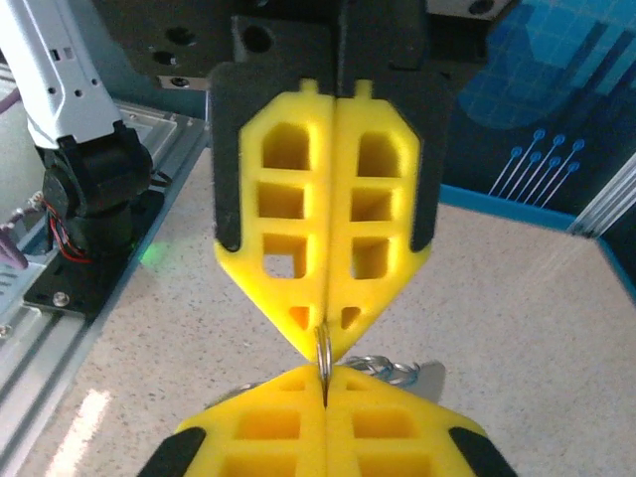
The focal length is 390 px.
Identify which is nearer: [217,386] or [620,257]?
[217,386]

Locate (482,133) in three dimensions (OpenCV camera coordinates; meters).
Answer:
(0.277, -0.185, 0.657)

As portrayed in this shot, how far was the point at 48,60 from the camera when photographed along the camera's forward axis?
299 millimetres

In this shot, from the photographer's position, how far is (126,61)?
0.618 m

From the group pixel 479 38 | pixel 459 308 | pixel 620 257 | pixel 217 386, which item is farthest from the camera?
pixel 620 257

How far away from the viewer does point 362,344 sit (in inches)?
17.06

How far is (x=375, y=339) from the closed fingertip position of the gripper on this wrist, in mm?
362

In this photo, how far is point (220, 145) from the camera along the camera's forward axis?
0.261 feet

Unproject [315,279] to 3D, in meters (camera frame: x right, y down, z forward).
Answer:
(-0.001, 0.008, 0.089)

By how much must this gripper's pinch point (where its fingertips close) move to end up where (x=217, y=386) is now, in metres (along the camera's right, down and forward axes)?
(-0.098, 0.100, 0.271)

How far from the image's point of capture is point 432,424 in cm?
6.3

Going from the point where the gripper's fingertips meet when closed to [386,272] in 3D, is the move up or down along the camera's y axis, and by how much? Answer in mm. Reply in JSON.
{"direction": "up", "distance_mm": 27}

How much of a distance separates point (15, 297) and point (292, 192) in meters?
0.421

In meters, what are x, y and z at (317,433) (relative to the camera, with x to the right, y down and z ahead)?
(0.000, 0.030, 0.062)

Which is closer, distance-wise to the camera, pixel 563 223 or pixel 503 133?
pixel 503 133

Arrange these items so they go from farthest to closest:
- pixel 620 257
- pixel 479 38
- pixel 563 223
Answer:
pixel 563 223, pixel 620 257, pixel 479 38

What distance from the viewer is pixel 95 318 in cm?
38.3

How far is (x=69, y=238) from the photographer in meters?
0.403

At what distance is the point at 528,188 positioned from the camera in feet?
2.373

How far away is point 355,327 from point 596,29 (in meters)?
0.664

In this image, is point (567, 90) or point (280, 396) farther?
point (567, 90)

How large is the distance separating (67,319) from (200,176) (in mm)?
271

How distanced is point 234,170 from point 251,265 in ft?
0.069

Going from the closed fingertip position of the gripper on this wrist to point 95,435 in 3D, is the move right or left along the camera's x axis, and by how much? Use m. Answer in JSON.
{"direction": "left", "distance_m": 0.184}

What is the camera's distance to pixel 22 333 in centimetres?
35.7

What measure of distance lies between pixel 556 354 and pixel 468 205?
12.06 inches

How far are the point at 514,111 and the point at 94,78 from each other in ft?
1.946
